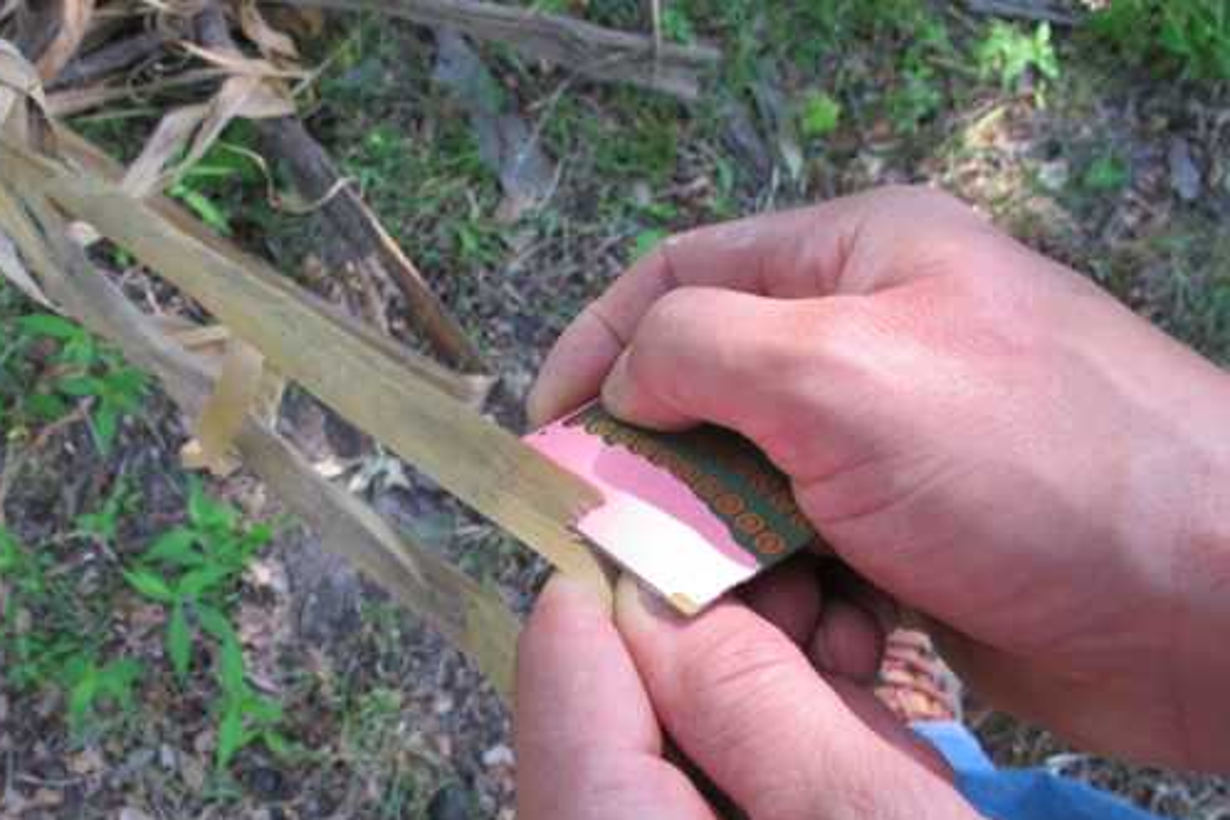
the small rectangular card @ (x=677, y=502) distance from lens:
32.6 centimetres
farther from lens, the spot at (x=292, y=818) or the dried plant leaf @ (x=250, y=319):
The spot at (x=292, y=818)
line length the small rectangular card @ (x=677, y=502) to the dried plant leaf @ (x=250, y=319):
10.1 centimetres
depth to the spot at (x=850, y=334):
30.7 centimetres
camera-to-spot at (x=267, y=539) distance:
48.6 centimetres
